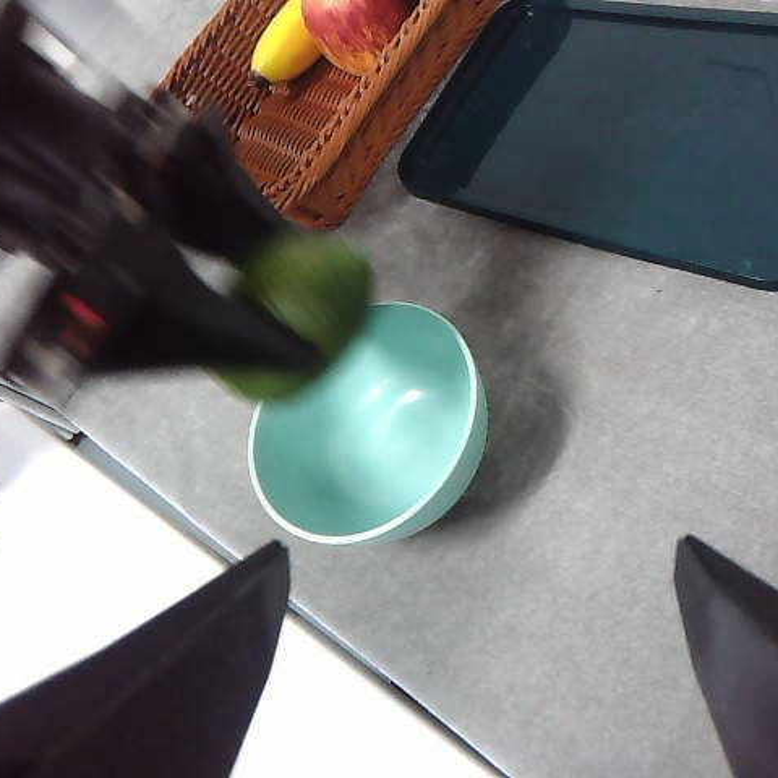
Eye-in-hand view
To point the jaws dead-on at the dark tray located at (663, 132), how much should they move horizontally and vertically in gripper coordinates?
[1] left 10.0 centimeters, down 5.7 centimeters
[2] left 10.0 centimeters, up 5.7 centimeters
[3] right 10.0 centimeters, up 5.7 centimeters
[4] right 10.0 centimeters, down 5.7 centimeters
3
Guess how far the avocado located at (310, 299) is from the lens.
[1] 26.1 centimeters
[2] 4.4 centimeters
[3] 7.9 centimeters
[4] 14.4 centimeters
1
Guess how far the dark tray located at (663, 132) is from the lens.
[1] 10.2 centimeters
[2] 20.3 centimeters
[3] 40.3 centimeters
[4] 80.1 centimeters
3
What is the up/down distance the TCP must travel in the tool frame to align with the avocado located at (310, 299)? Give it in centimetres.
up 0.7 centimeters
